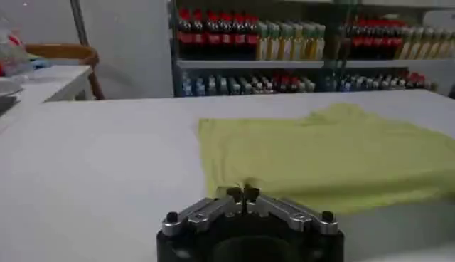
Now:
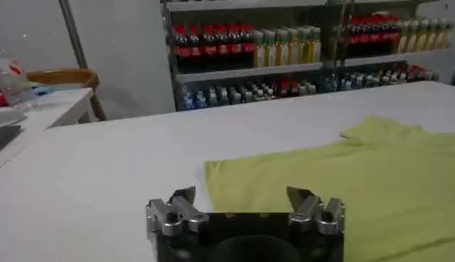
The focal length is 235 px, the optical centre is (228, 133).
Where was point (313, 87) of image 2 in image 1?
[313, 85]
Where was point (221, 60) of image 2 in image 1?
[223, 50]
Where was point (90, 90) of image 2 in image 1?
[89, 67]
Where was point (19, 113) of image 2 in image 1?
[16, 84]
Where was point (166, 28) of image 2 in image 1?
[170, 10]
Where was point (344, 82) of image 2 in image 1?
[344, 83]
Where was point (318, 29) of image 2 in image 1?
[323, 27]
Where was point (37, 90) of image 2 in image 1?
[35, 63]
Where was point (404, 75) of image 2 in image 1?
[403, 81]
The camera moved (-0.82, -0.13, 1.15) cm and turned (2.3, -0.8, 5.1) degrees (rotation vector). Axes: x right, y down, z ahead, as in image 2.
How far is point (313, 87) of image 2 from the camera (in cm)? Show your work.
Match in image 1: (313, 85)
Lens distortion: small
Without the rotation = (313, 85) rotated by (-2.3, 0.8, -5.1) degrees = (312, 87)
Shift in x = 312 - 313 = -1 px, too small to triangulate
Depth ~ 151.3 cm
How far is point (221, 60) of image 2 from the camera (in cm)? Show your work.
Match in image 1: (223, 50)
Lens distortion: small
Without the rotation = (223, 50) rotated by (-2.3, 0.8, -5.1) degrees = (219, 61)
Shift in x = 219 - 221 = -2 px, too small to triangulate
Depth ~ 134.5 cm
